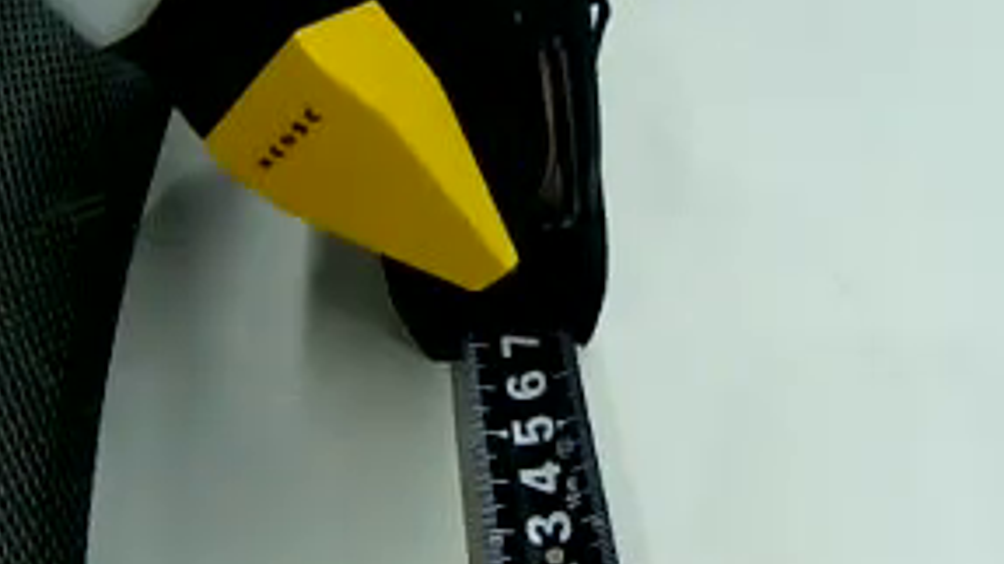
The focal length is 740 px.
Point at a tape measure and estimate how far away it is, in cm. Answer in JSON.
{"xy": [536, 509], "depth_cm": 12.7}
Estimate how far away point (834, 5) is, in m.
0.227
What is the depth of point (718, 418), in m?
0.151
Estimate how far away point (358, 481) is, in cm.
14.8
